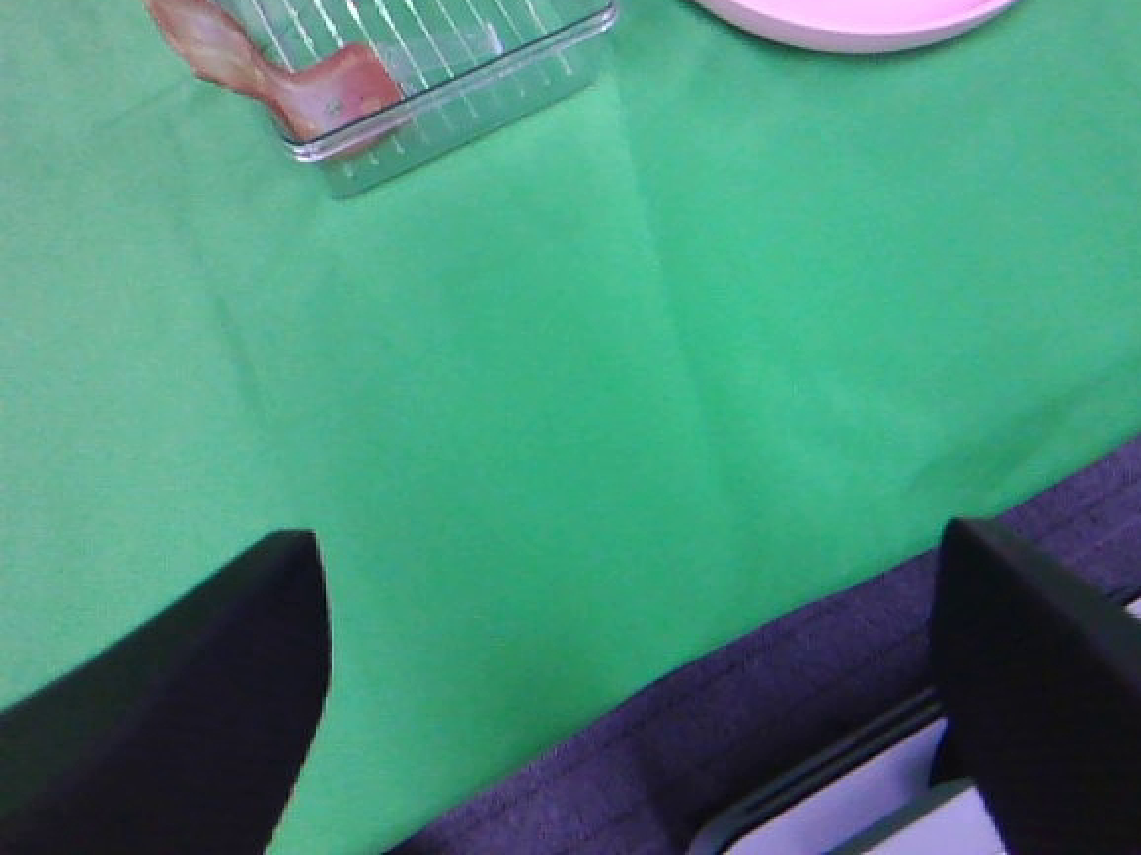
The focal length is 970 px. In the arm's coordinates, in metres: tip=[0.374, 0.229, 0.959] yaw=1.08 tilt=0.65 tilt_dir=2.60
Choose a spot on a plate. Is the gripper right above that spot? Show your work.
Plate: pixel (883, 0)
Going straight down, the gripper lands at: (583, 615)
Gap right in the picture ~ 0.122 m
Gap up in the picture ~ 0.257 m
Picture right, in the arm's axes = (cos(yaw), sin(yaw)) = (cos(1.08), sin(1.08)) = (0.471, 0.882)
Picture up, in the arm's axes = (-sin(yaw), cos(yaw)) = (-0.882, 0.471)
Move = gap right * picture right + gap up * picture up = 0.122 * (0.471, 0.882) + 0.257 * (-0.882, 0.471) = (-0.169, 0.229) m
Target = tip + move = (0.374, 0.229) + (-0.169, 0.229) = (0.205, 0.458) m
Distance to move = sqrt((-0.169)**2 + 0.229**2) = 0.285 m
Lined up (within 0.02 m)? 0.285 >= 0.02, so no
